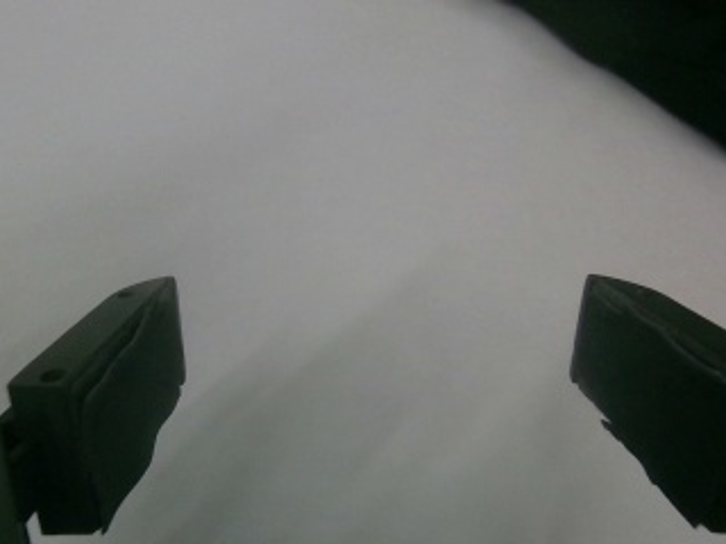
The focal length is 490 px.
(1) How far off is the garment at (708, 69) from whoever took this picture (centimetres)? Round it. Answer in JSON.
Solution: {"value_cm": 21}
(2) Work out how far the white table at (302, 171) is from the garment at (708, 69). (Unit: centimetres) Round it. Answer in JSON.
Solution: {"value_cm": 18}
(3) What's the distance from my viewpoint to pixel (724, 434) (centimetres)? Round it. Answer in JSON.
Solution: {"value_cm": 7}
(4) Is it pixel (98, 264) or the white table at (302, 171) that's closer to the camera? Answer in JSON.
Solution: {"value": "pixel (98, 264)"}
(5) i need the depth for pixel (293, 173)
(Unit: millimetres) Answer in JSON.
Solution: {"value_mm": 168}
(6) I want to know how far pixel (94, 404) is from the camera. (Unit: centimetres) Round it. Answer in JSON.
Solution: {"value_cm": 6}
